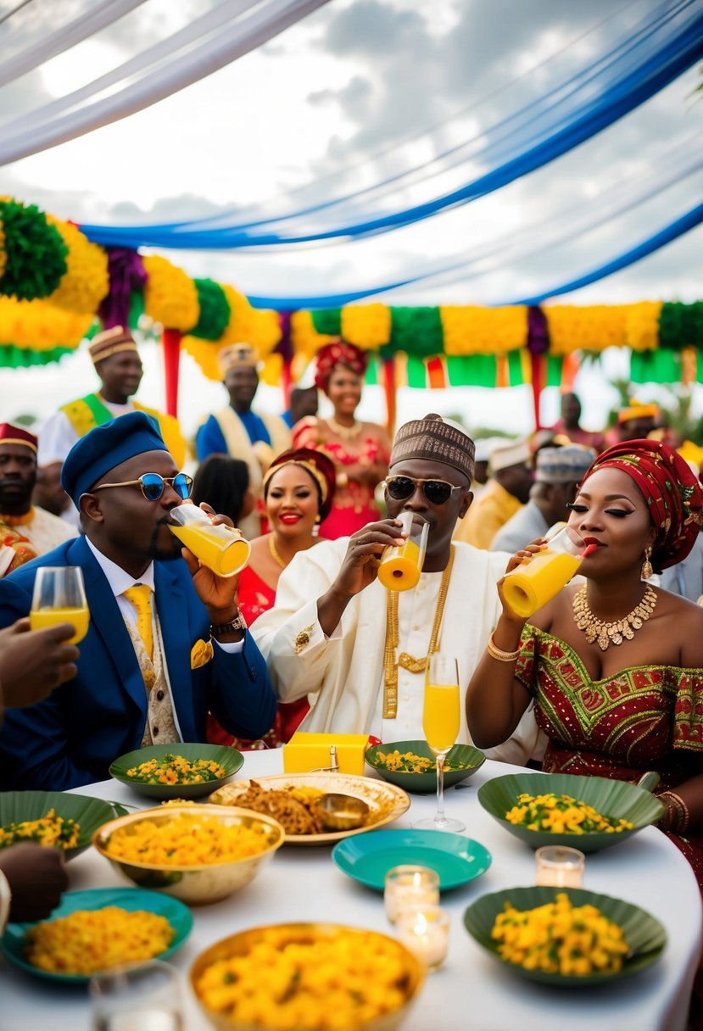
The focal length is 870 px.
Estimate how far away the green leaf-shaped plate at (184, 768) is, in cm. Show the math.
Edges: (109, 769), (239, 769)
Physical size: about 36.8 cm
Size in pixels = 239 - 109 = 130 px
Distance = focal length * physical size / size in pixels = 870 * 36.8 / 130 = 246.3 cm
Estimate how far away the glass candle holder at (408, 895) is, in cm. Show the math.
Edges: (395, 867), (395, 923)
Physical size: about 10.6 cm
Size in pixels = 923 - 867 = 56 px
Distance = focal length * physical size / size in pixels = 870 * 10.6 / 56 = 164.7 cm
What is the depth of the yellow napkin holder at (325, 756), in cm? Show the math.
Edges: (283, 752), (365, 755)
Physical size: about 23.4 cm
Size in pixels = sqrt((365 - 283)^2 + (755 - 752)^2) = 82 px
Distance = focal length * physical size / size in pixels = 870 * 23.4 / 82 = 248.3 cm
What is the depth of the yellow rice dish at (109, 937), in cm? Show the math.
Edges: (26, 952), (173, 931)
Physical size: about 25.4 cm
Size in pixels = sqrt((173 - 26)^2 + (952 - 931)^2) = 148 px
Distance = focal length * physical size / size in pixels = 870 * 25.4 / 148 = 149.3 cm
